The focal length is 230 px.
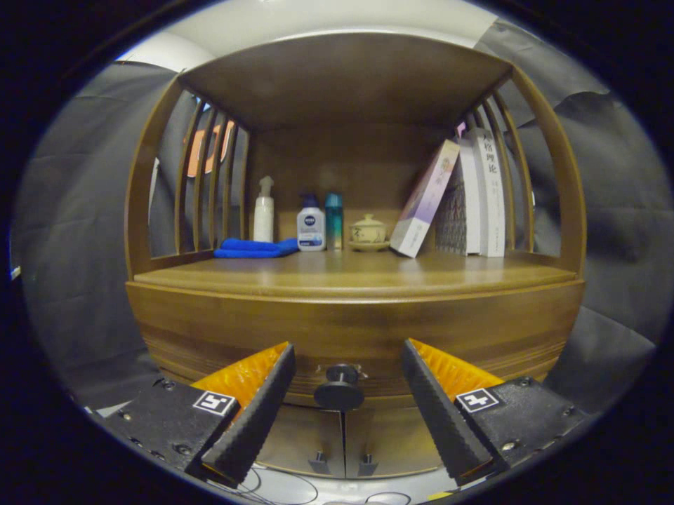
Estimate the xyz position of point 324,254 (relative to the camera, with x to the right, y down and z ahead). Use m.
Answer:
(-0.023, 0.005, 0.414)

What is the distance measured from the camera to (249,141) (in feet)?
1.61

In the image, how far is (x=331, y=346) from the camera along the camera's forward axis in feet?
0.54

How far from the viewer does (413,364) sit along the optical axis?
0.12m

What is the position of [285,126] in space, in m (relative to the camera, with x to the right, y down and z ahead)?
(-0.138, -0.373, 0.485)

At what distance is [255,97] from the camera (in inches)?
12.86

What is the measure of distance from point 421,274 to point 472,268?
0.07 meters

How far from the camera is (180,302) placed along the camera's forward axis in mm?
179

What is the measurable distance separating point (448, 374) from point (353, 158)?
51.9 cm

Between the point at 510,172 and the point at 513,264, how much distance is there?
0.19m

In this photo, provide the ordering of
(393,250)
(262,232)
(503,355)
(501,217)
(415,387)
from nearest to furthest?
(415,387) < (503,355) < (501,217) < (393,250) < (262,232)

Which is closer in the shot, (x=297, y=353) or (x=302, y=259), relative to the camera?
(x=297, y=353)

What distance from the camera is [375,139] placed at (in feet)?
1.57

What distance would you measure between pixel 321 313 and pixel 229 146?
18.56 inches

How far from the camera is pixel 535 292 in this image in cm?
14.0

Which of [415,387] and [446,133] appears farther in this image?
[446,133]

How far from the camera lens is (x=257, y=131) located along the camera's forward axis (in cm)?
49.5

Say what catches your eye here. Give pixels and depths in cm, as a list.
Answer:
- closed brown wooden drawer (356, 337): 16.1 cm
- wooden counter (349, 277): 21.5 cm
